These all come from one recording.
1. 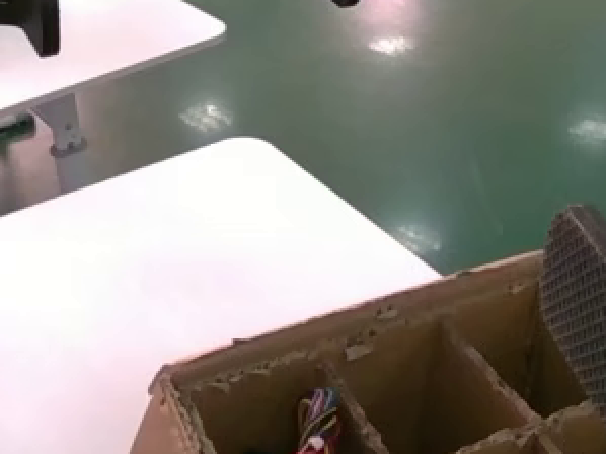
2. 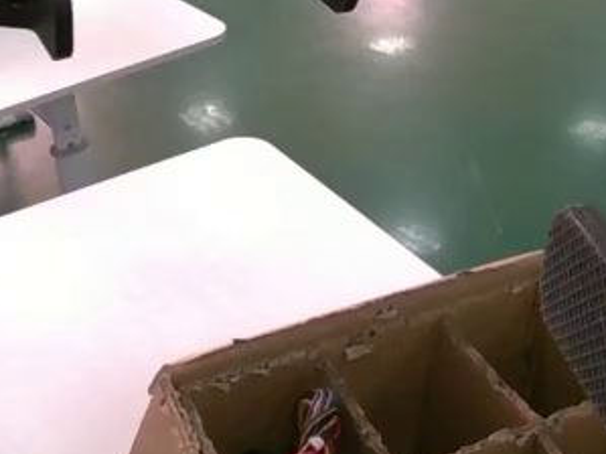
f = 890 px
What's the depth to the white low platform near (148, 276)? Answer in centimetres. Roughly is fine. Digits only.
102
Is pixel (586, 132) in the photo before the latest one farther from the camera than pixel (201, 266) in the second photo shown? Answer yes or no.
yes
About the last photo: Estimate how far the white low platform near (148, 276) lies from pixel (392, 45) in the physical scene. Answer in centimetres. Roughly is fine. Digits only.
213
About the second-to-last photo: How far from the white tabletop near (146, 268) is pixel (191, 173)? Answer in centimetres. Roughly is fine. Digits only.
21
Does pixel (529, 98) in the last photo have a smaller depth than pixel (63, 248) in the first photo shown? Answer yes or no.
no
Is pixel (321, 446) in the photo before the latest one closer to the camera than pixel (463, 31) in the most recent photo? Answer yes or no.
yes
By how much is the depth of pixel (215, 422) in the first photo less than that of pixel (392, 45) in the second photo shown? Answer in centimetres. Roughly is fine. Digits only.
247
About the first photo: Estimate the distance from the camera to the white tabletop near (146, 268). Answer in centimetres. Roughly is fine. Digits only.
103
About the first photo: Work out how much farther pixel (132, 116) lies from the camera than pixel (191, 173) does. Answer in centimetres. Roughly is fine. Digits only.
142
